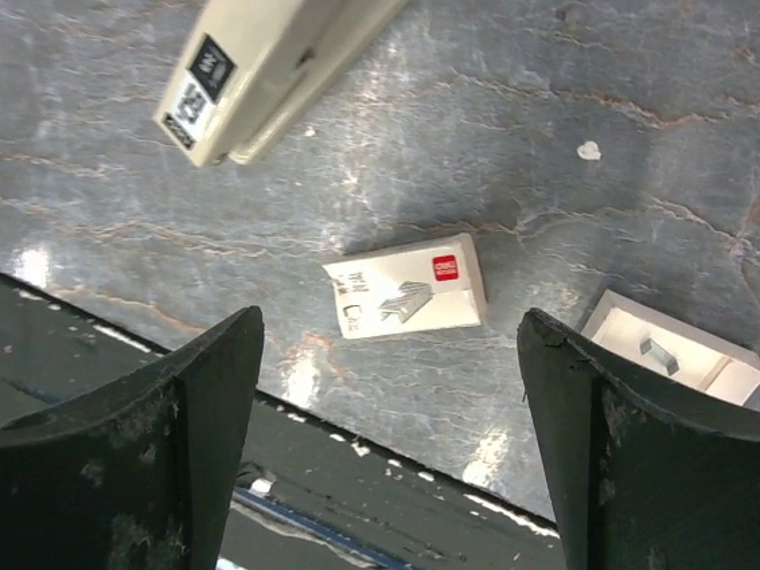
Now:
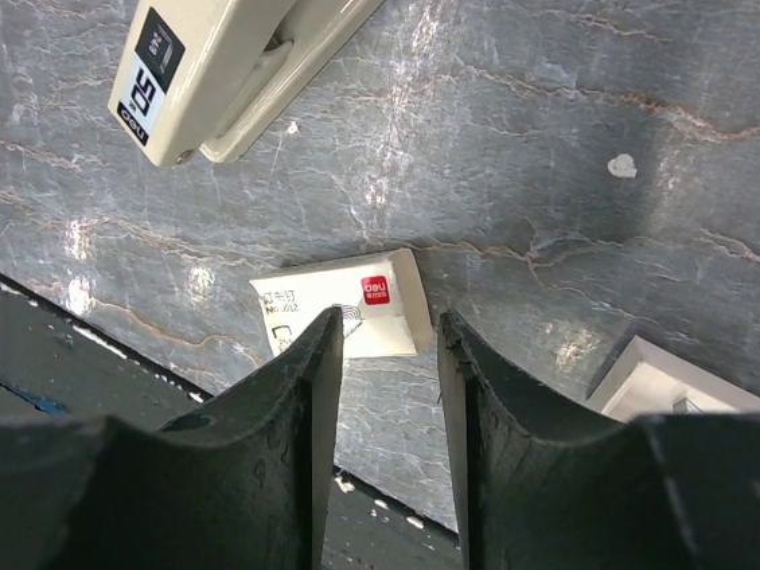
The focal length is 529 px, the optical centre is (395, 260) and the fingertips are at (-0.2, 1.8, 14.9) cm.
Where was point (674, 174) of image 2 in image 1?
[630, 155]
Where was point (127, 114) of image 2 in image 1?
[173, 124]
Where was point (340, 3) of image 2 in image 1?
[355, 26]
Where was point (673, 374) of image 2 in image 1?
[639, 319]
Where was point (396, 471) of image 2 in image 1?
[407, 430]
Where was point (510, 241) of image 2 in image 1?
[501, 218]
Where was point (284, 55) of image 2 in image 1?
[306, 70]
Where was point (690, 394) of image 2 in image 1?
[653, 335]
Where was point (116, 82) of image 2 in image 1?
[164, 96]
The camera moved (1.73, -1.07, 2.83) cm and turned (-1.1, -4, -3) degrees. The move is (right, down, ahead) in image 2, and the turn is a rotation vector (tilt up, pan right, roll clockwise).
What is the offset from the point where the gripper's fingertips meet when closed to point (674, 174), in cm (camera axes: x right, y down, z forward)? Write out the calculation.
In image 1: (630, 155)
Lens distortion: small
Without the rotation = (630, 155) rotated by (1.1, 4, 3) degrees = (682, 154)
Shift in y = 154 - 174 = -20 px
Pixels from centre = 154 - 260 = -106 px
Depth = (focal length · move down - pixels from centre · move ahead) / shift = (529 · (-1.07) - (-106) · 2.83) / (-20) = (-566.03 - (-299.98)) / (-20) = -266.05 / (-20) = 13.3 cm
Right of the camera = (x - centre x) · depth / focal length = (674 - 395) · 13.3 / 529 = 7.0 cm
Down from the camera = (y - centre y) · depth / focal length = (174 - 260) · 13.3 / 529 = -2.2 cm
From the fingertips = (right, down, depth) - fingertips = (7.0, -2.2, 13.3) - (-0.2, 1.8, 14.9) = (7.2, -4.0, -1.6) cm
Between the fingers? no
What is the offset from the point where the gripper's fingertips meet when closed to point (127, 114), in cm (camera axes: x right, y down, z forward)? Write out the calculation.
In image 1: (173, 124)
Lens distortion: small
Without the rotation = (173, 124) rotated by (1.1, 4, 3) degrees = (222, 107)
Shift in x = 222 - 127 = 95 px
Pixels from centre = 222 - 395 = -173 px
Depth = (focal length · move right - pixels from centre · move ahead) / shift = (529 · 1.73 - (-173) · 2.83) / 95 = (915.17 - (-489.59)) / 95 = 1404.76 / 95 = 14.8 cm
Right of the camera ≈ -7.7 cm
Down from the camera ≈ -4.1 cm
From the fingertips = (right, down, depth) - fingertips = (-7.7, -4.1, 14.8) - (-0.2, 1.8, 14.9) = (-7.5, -5.9, -0.1) cm
Between the fingers? no
